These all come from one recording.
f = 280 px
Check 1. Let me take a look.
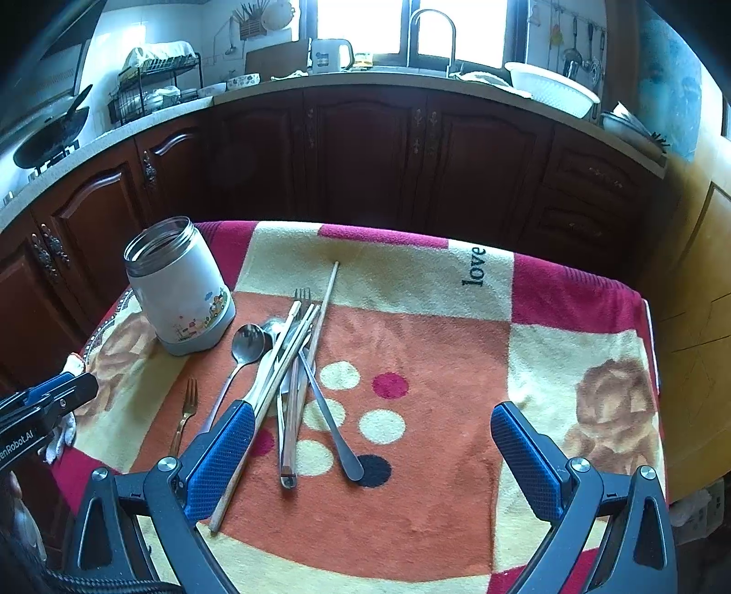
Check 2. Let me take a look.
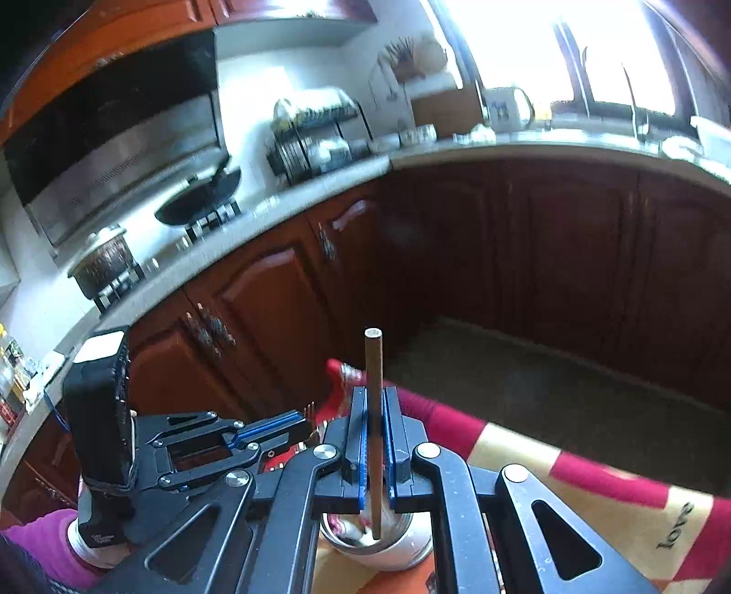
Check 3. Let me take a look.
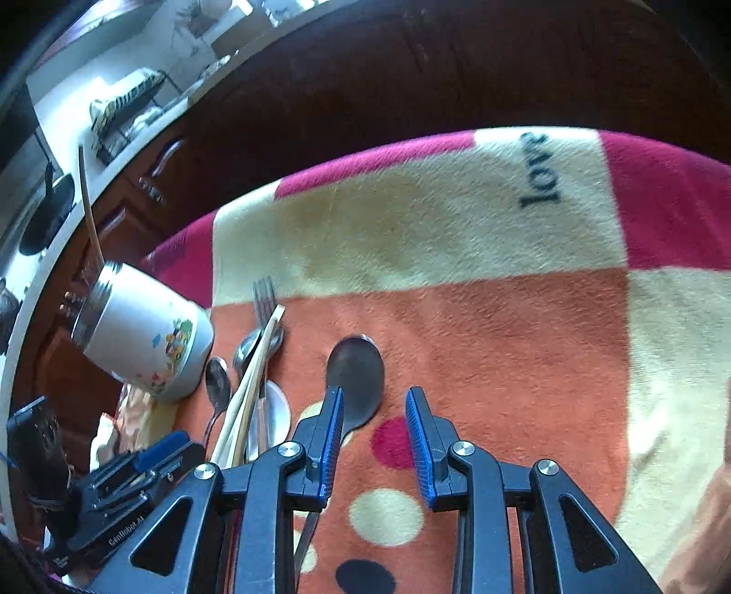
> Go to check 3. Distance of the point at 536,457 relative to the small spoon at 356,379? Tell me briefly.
Around 10.5 cm, point to point.
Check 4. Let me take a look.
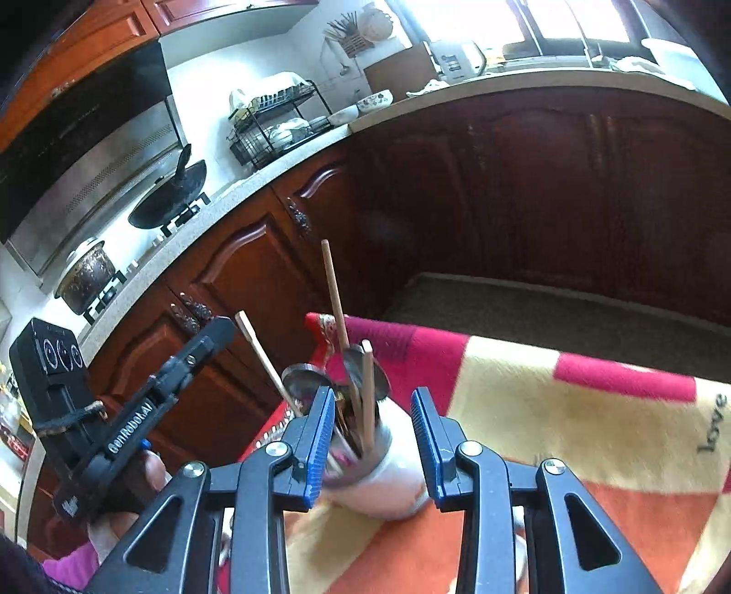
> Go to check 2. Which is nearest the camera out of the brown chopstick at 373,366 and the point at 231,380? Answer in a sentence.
The nearer one is the brown chopstick at 373,366.
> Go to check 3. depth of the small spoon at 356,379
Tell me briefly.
About 15.8 cm.
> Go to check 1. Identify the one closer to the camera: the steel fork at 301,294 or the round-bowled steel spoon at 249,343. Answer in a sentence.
The round-bowled steel spoon is nearer.
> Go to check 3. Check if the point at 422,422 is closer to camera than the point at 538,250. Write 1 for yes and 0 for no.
1
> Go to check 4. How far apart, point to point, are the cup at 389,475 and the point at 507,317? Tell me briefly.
Around 90.9 cm.
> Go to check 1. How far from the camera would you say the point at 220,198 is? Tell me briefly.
Looks like 103.0 cm.
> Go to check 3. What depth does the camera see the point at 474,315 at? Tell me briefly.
14.4 cm from the camera.
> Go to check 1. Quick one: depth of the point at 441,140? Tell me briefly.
Roughly 73.6 cm from the viewpoint.
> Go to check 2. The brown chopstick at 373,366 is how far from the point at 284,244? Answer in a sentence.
I get 71.4 cm.
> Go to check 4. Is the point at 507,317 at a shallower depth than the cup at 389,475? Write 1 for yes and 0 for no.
0
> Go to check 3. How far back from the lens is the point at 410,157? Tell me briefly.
15.9 cm.
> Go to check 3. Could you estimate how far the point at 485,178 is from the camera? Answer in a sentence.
The camera is 13.9 cm from the point at 485,178.
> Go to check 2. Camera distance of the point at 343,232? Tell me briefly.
Maybe 86.4 cm.
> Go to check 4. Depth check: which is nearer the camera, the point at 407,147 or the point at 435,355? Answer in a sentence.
Pretty sure it's the point at 435,355.
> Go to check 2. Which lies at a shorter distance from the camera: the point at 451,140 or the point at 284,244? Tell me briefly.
The point at 284,244, I think.
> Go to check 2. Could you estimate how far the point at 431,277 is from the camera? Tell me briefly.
Around 112.2 cm.
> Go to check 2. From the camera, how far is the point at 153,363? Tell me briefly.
About 55.5 cm from the camera.
